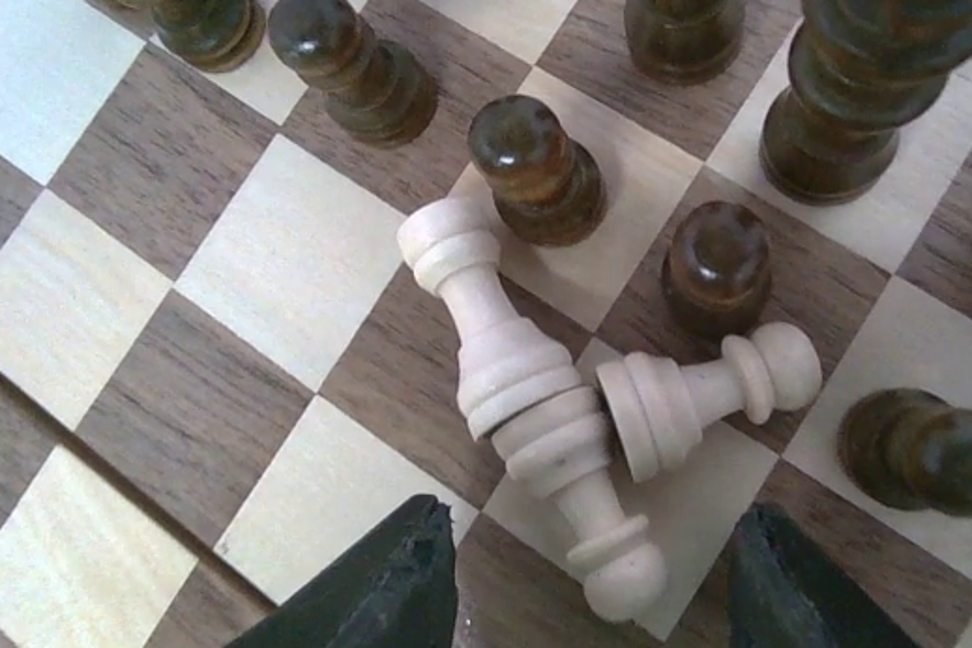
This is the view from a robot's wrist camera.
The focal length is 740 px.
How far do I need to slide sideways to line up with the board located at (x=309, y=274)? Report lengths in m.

0.045m left.

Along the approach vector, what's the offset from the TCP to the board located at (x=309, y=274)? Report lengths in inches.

Looks like 1.2in.

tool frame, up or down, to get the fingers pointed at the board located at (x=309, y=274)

It's up in the gripper's frame.

